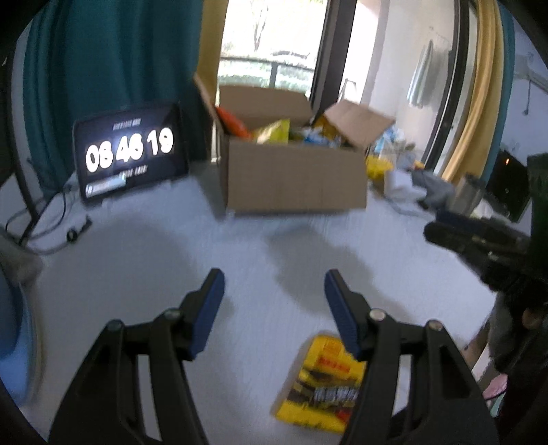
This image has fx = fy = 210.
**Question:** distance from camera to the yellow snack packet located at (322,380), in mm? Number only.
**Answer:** 162

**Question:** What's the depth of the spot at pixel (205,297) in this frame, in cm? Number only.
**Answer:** 9.1

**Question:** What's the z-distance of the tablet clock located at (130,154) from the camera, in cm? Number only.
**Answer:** 33.2

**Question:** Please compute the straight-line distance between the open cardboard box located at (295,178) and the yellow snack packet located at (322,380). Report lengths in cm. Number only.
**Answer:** 28.3

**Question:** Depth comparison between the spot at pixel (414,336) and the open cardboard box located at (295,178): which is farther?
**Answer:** open cardboard box located at (295,178)

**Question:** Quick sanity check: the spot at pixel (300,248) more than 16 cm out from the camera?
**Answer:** Yes.

